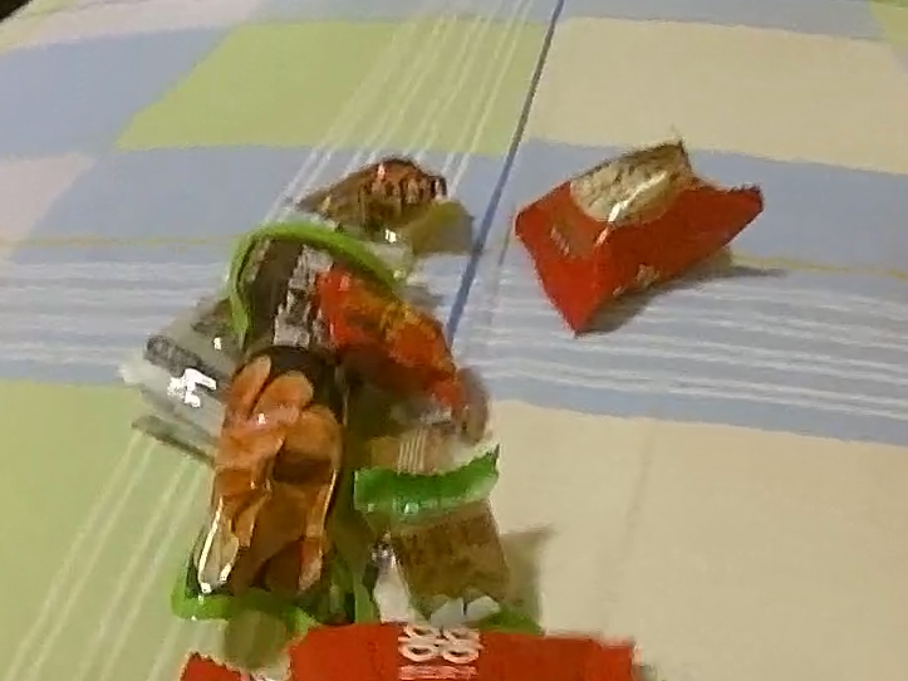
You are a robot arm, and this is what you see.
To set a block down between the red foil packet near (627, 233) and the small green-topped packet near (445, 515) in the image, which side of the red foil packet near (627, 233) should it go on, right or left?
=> left
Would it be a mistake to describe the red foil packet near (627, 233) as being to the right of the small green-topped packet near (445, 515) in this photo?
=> no
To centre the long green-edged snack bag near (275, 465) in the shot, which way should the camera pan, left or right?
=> left
